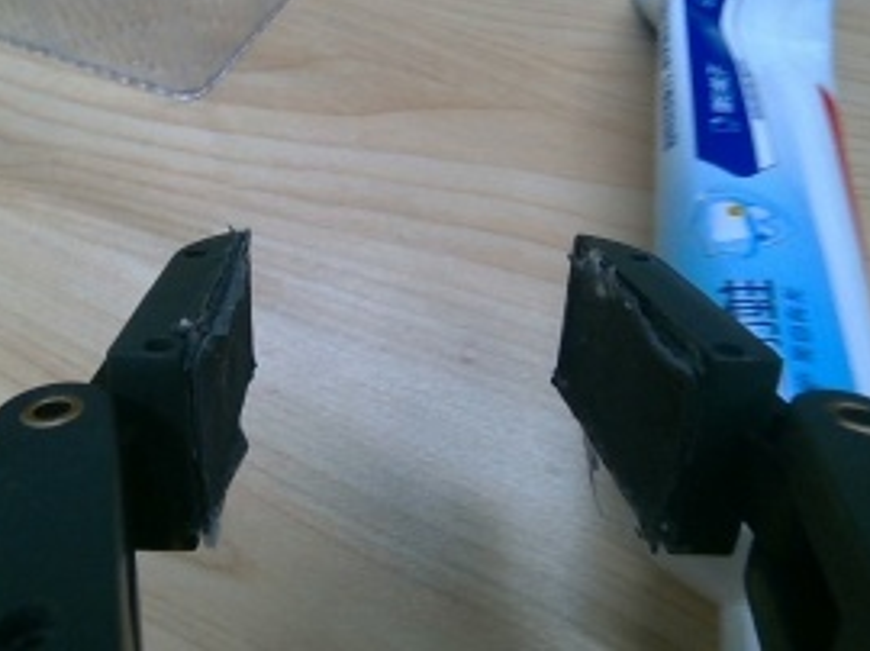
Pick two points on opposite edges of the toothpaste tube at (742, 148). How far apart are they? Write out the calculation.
True size ~ 3.9 cm
Endpoints: (657, 156), (840, 140)
Size in pixels = sqrt((840 - 657)**2 + (156 - 140)**2) = 184 px
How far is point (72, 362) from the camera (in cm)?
14.9
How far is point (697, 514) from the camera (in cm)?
7.4
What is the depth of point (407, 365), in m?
0.15
